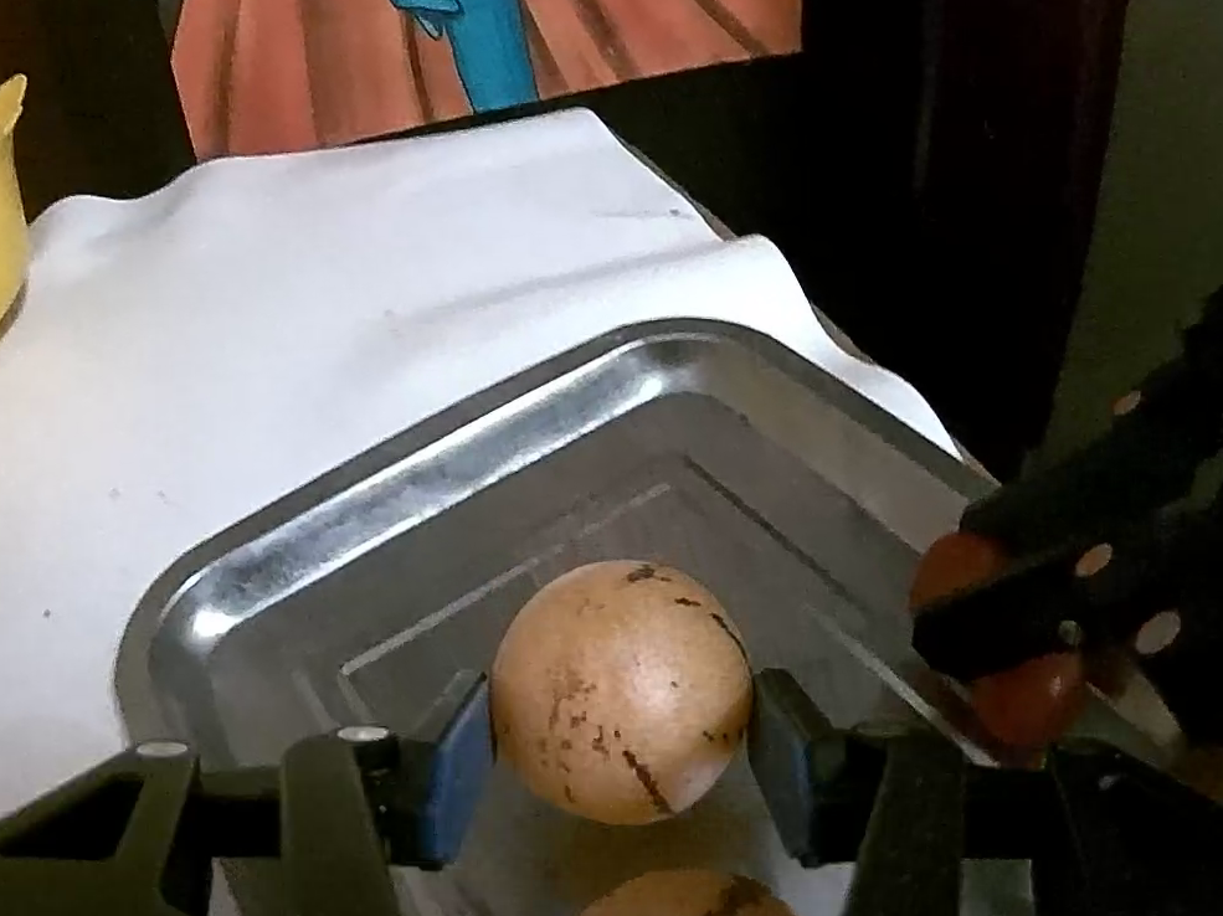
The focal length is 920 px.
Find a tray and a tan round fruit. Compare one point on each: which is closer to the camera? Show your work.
Tray: pixel (690, 446), depth ≈ 25.6 cm
Tan round fruit: pixel (622, 670), depth ≈ 13.9 cm
Depths: 13.9 < 25.6
Answer: tan round fruit
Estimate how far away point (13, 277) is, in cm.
35.1
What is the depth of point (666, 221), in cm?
38.3
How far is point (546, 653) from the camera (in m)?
0.14
